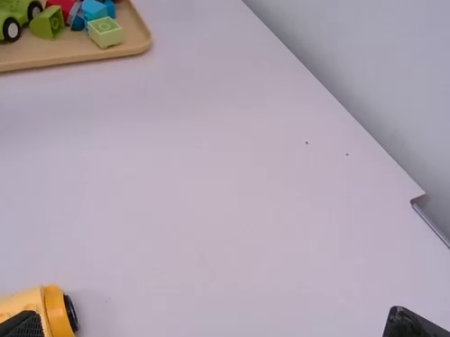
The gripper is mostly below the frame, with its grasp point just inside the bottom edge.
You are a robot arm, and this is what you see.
axial distance tip to the block at pixel (105,32): 16.4 inches.
L/R offset from the fingertips to the block at pixel (105,32): Left by 5.3 inches.
